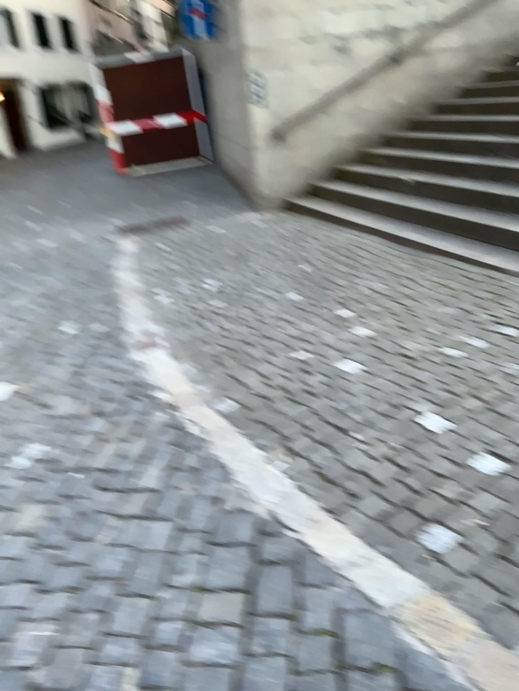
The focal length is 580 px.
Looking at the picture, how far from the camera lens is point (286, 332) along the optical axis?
354cm

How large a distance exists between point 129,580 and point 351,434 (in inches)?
40.9

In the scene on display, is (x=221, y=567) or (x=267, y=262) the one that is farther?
(x=267, y=262)

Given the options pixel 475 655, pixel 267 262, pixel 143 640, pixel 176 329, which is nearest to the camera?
pixel 475 655

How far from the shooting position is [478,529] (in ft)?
6.14

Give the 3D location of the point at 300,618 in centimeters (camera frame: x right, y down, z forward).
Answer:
(12, 79, 163)

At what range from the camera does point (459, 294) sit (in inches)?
150

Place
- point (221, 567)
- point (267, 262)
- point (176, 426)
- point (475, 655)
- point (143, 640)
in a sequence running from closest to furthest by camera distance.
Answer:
point (475, 655) → point (143, 640) → point (221, 567) → point (176, 426) → point (267, 262)

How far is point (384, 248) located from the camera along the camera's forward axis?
4.80 metres

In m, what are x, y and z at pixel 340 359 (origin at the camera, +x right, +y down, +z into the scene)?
(0.44, 0.11, 3.07)

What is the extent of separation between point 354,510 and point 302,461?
376mm

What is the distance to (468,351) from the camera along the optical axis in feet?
10.00

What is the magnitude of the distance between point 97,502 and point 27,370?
1.62 metres

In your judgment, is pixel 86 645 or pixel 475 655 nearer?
pixel 475 655

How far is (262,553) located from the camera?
1881mm

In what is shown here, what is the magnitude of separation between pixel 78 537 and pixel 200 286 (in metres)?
2.61

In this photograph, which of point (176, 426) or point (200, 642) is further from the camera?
point (176, 426)

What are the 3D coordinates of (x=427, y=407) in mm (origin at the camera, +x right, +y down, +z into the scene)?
(735, 304, 2523)

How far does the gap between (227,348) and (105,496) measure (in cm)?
140

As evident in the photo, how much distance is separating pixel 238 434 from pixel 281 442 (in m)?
0.22

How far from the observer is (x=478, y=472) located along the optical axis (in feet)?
6.97

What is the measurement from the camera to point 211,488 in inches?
87.9

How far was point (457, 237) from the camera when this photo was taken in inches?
193
